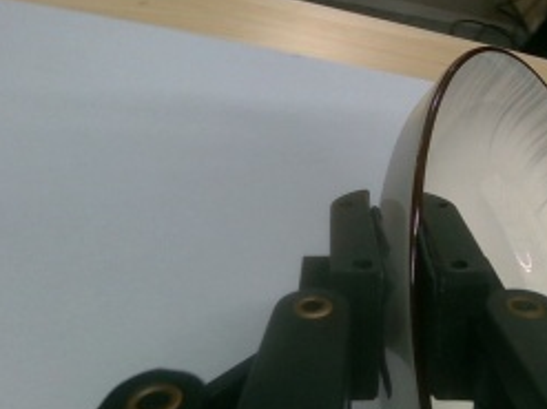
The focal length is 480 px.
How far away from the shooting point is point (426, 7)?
1803 mm

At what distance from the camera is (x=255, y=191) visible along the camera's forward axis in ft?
0.913

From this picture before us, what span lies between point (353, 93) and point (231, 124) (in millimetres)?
100

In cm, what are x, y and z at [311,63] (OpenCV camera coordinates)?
(2.8, -10.4, 35.0)

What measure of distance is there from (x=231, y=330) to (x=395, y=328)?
0.162m

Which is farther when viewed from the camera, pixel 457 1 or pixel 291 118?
pixel 457 1

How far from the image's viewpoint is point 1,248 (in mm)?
231

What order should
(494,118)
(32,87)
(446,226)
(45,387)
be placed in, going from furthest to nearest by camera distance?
(32,87), (45,387), (494,118), (446,226)

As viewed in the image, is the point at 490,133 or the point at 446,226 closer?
the point at 446,226

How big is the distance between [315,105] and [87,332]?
19.8 centimetres

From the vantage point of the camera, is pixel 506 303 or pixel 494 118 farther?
pixel 494 118

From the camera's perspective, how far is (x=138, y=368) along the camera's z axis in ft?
0.702

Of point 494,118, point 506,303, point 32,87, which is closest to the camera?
point 506,303

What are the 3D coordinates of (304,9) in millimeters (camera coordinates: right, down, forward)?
(28, -171, 420)

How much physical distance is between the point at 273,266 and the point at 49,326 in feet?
0.339

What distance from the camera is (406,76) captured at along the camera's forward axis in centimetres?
41.0

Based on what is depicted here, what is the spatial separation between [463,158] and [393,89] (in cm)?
19.7

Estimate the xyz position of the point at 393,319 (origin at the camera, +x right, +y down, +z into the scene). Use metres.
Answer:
(0.021, 0.020, 0.082)

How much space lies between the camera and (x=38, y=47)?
29.2cm

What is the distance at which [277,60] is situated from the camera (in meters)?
0.341

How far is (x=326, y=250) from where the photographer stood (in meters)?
0.270

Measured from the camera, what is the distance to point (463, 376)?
0.245 ft

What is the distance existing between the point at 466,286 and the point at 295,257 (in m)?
0.192
